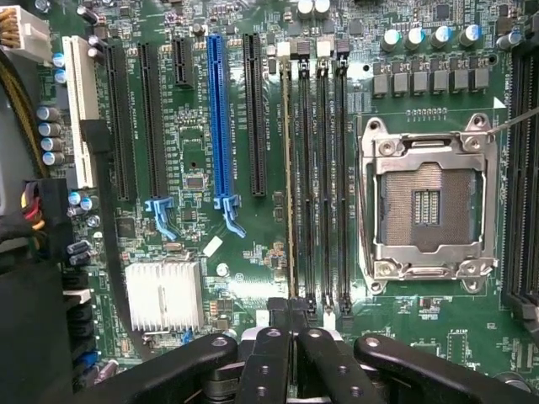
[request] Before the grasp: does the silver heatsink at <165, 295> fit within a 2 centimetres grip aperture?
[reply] No.
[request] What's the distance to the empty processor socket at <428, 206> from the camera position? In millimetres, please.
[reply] Looks like 191 millimetres.
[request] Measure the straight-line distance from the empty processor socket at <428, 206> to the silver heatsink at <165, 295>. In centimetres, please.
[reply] About 16.5 centimetres, straight-line.
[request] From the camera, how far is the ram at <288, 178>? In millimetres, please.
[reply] Around 193 millimetres.
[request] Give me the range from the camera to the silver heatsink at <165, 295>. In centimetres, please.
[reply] That's 20.3 centimetres.
